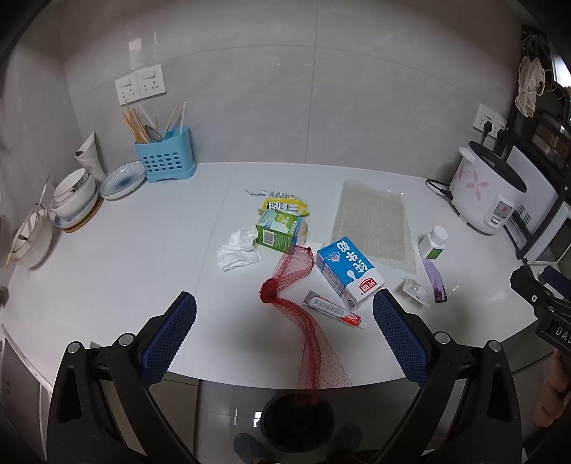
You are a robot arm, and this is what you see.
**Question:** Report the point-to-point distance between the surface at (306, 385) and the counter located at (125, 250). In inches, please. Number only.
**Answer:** 17.4

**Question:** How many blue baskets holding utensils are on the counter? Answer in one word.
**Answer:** One

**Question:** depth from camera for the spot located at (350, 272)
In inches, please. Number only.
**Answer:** 13.1

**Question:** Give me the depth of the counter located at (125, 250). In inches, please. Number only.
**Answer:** 15.5

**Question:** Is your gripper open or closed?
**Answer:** Your gripper is open.

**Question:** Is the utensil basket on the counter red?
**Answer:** No, it's blue.

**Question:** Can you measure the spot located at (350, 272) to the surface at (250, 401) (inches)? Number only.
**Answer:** 37.0

